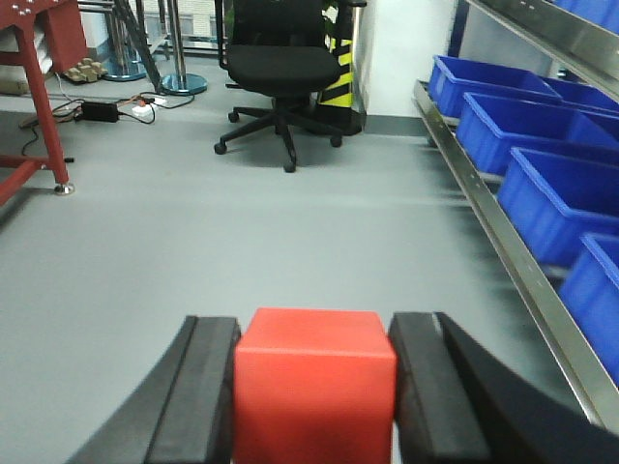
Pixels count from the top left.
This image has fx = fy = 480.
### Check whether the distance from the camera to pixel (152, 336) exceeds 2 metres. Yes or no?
no

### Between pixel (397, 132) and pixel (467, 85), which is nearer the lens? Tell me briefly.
I'd say pixel (467, 85).

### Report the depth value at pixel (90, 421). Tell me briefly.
Roughly 1.15 metres.

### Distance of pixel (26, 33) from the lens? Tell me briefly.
Approximately 1.60 metres.

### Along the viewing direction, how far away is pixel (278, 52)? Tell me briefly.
About 2.21 metres.

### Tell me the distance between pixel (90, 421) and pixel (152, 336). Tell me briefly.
Approximately 0.28 metres.

